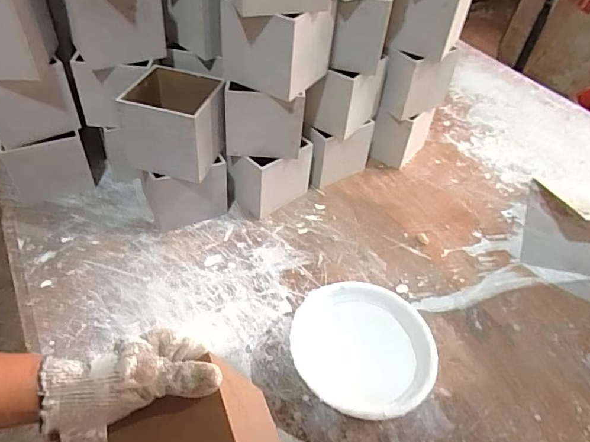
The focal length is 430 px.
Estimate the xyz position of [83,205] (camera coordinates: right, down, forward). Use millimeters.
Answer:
(-353, -27, 717)

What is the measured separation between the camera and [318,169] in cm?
76.9

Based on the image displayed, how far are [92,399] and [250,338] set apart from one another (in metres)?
0.26

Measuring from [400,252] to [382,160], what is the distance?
0.723ft

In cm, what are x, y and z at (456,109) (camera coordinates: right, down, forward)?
(37.7, -26.1, 102.4)

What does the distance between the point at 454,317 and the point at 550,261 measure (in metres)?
0.22

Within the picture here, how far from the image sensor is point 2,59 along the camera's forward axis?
0.55m

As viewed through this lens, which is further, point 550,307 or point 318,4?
point 550,307

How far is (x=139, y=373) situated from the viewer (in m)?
0.34

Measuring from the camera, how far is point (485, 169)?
86.9 cm

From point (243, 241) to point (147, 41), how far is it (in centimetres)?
33.0

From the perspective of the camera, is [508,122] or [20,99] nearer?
[20,99]

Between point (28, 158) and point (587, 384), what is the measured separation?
852 millimetres

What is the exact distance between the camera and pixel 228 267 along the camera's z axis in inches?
25.68

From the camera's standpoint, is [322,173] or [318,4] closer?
[318,4]

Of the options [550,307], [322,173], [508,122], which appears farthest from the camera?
[508,122]

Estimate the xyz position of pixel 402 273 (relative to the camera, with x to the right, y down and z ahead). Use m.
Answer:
(0.166, 0.081, 0.678)

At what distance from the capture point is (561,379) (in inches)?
22.81

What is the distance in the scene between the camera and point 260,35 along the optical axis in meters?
0.55

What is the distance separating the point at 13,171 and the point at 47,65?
0.18 metres

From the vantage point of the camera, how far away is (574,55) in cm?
189.6

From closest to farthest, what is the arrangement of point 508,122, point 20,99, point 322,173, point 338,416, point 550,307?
point 338,416 < point 20,99 < point 550,307 < point 322,173 < point 508,122

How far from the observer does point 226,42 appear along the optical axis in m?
0.59
